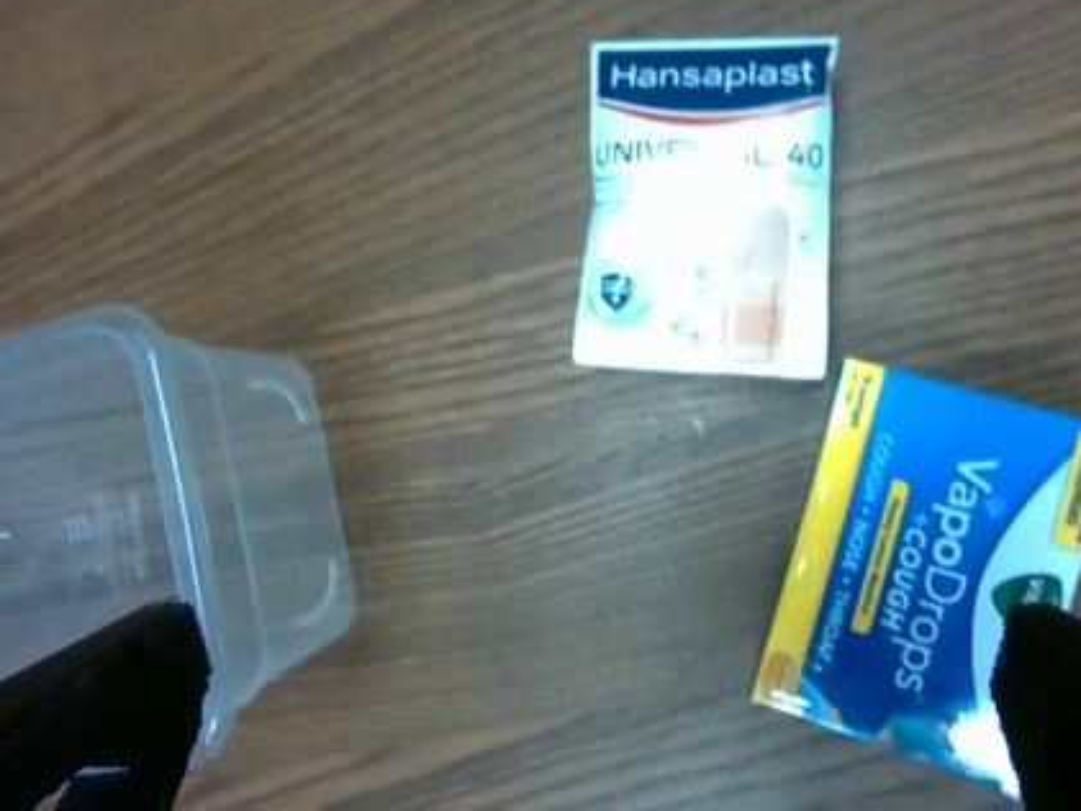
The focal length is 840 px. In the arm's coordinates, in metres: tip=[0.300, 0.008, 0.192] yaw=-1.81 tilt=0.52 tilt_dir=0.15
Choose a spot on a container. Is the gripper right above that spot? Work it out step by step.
Container: pixel (68, 476)
Where the gripper would land: (712, 473)
Offset right in the picture: about -0.273 m
Offset up in the picture: about -0.010 m
Picture right, in the arm's axes = (cos(yaw), sin(yaw)) = (cos(-1.81), sin(-1.81)) = (-0.237, -0.972)
Picture up, in the arm's axes = (-sin(yaw), cos(yaw)) = (0.972, -0.237)
Move = offset right * picture right + offset up * picture up = -0.273 * (-0.237, -0.972) + (-0.010) * (0.972, -0.237) = (0.055, 0.268) m
Target = tip + move = (0.300, 0.008) + (0.055, 0.268) = (0.355, 0.276) m
Length of the move = sqrt(0.055^2 + 0.268^2) = 0.274 m
Lined up (within 0.02 m)? 0.274 >= 0.02, so no
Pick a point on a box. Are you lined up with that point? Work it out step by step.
Box: pixel (964, 476)
Where the gripper would land: (712, 473)
Offset right in the picture: about 0.076 m
Offset up in the picture: about 0.004 m
Picture right, in the arm's axes = (cos(yaw), sin(yaw)) = (cos(-1.81), sin(-1.81)) = (-0.237, -0.972)
Picture up, in the arm's axes = (-sin(yaw), cos(yaw)) = (0.972, -0.237)
Move = offset right * picture right + offset up * picture up = 0.076 * (-0.237, -0.972) + 0.004 * (0.972, -0.237) = (-0.014, -0.075) m
Target = tip + move = (0.300, 0.008) + (-0.014, -0.075) = (0.286, -0.067) m
Length of the move = sqrt((-0.014)^2 + (-0.075)^2) = 0.076 m
Lined up (within 0.02 m)? 0.076 >= 0.02, so no
